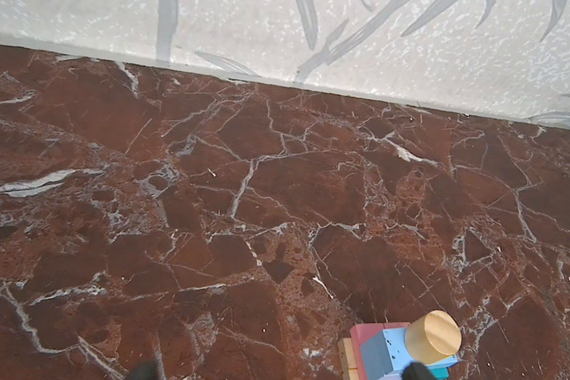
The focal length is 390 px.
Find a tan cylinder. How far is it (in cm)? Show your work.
Position in the image: (434, 333)
Opposite edges: (407, 350), (456, 325)
Span in pixels = √((456 − 407)² + (350 − 325)²) = 55 px
Real span ≈ 4.1 cm
Distance = focal length × real span / span in pixels = 390 × 4.1 / 55 = 29.1 cm
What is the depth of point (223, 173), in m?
0.452
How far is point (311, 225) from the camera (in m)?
0.444
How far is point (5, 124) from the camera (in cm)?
40.7
